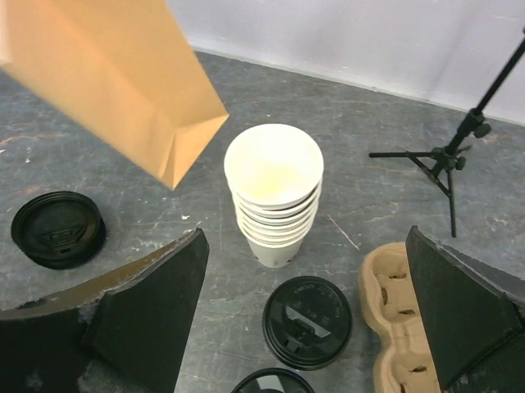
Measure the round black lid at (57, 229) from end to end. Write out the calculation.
Real size ≈ 10.0 cm
Endpoints: (43, 195), (73, 266)
Size in pixels = √((73 − 43)² + (266 − 195)²) = 77 px
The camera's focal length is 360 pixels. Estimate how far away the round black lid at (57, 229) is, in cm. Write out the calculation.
Distance from the camera = focal length × real size ÷ size in pixels = 360 × 10.0 ÷ 77 = 46.8 cm
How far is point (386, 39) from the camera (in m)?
0.62
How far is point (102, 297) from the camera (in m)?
0.08
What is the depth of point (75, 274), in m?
0.46
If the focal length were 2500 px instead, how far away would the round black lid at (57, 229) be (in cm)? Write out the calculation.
Distance from the camera = focal length × real size ÷ size in pixels = 2500 × 10.0 ÷ 77 = 324.7 cm
